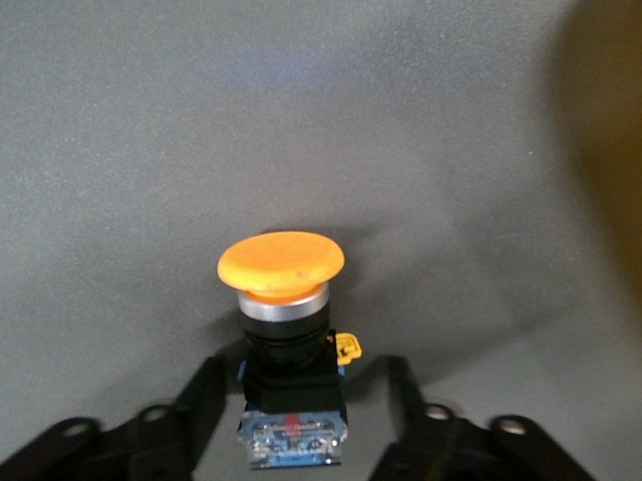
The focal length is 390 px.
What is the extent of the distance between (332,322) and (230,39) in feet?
0.343

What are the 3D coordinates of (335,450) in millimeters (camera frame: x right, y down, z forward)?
(4, 73, 134)

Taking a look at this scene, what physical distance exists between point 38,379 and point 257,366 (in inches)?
3.78

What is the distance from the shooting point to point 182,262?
142 millimetres

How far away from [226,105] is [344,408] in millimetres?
110

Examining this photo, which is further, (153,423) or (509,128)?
(509,128)

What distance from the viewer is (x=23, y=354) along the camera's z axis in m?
0.150

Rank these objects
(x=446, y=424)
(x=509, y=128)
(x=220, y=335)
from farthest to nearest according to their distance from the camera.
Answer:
(x=220, y=335)
(x=509, y=128)
(x=446, y=424)

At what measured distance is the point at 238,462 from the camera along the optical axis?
169mm

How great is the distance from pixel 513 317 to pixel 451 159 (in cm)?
6.8

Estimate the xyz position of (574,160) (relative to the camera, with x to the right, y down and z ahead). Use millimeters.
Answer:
(87, -28, 134)

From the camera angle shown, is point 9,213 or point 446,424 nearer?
point 446,424

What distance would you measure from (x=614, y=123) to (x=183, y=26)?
0.144 meters

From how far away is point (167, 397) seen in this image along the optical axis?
0.519 ft

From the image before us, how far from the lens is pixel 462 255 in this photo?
144 mm

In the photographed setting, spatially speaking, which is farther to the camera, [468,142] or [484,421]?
[484,421]

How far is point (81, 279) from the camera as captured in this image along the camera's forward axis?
0.467 feet

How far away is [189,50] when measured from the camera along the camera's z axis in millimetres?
121

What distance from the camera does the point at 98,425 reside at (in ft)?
0.350

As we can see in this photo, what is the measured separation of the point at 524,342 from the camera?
0.156 meters

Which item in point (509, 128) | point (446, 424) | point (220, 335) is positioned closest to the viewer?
point (446, 424)

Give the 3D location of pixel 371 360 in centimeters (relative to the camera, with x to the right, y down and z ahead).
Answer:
(1.9, 4.8, 15.6)

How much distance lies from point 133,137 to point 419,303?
0.118 meters
